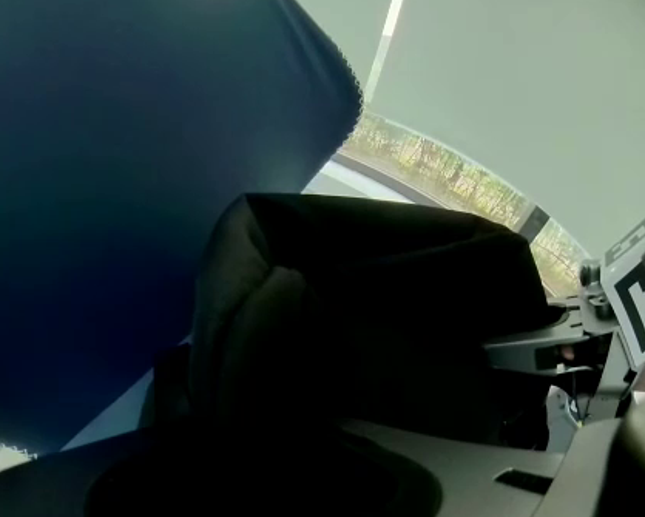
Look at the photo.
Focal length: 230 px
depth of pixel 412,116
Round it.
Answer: 0.94m.
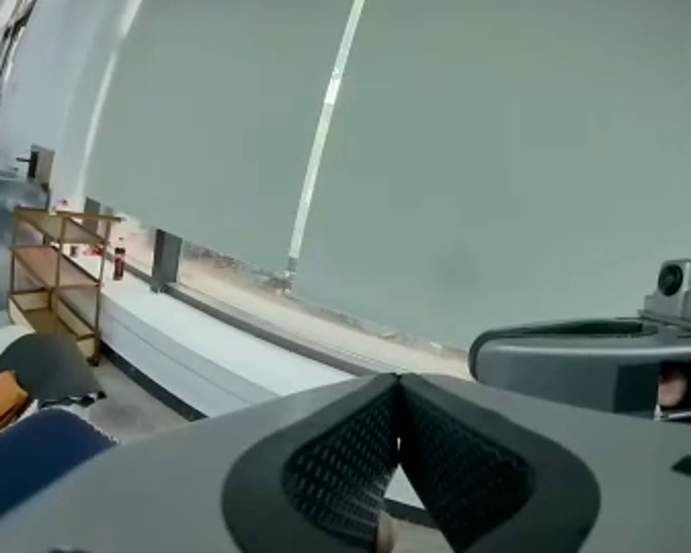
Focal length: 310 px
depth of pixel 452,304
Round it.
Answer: 1.04m.
